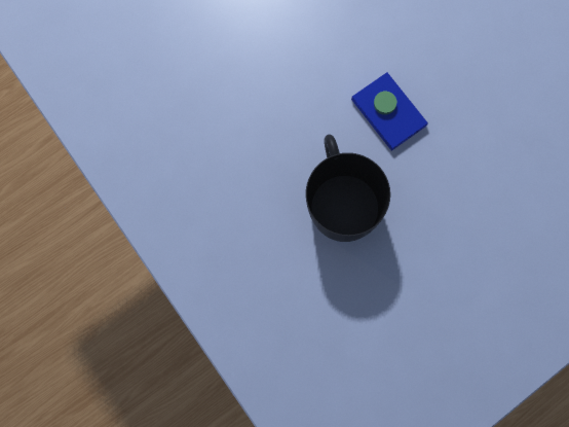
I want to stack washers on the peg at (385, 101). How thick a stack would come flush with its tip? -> 0.7 cm
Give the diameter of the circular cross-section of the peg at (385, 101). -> 2.5 cm
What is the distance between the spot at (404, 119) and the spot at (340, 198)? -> 11.2 cm
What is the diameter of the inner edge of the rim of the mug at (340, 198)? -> 7.9 cm
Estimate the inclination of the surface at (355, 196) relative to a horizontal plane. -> 0 deg
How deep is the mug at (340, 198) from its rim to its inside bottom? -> 7.0 cm
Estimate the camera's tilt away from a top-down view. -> 11 deg
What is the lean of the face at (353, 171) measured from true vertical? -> 5 deg
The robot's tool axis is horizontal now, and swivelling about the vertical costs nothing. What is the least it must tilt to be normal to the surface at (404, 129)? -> 90 deg
